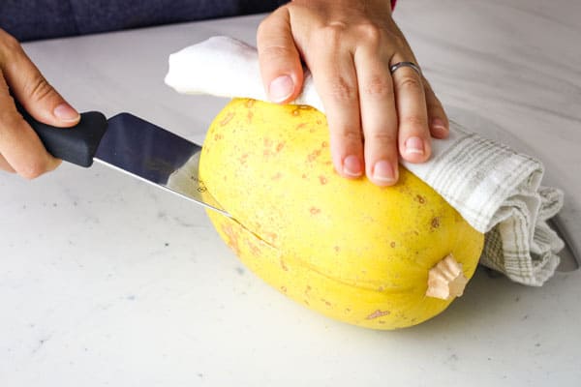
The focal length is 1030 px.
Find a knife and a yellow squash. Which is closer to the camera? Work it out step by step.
Knife: at (129, 151), depth ≈ 73.1 cm
Yellow squash: at (331, 221), depth ≈ 64.9 cm
Depths: 64.9 < 73.1
Closer to the camera: yellow squash
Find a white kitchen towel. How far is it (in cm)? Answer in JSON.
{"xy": [450, 167], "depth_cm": 65.3}
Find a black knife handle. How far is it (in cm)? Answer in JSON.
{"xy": [71, 137], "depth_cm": 71.2}
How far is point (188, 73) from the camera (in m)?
0.73
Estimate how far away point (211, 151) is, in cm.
71.1
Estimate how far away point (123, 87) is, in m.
0.96
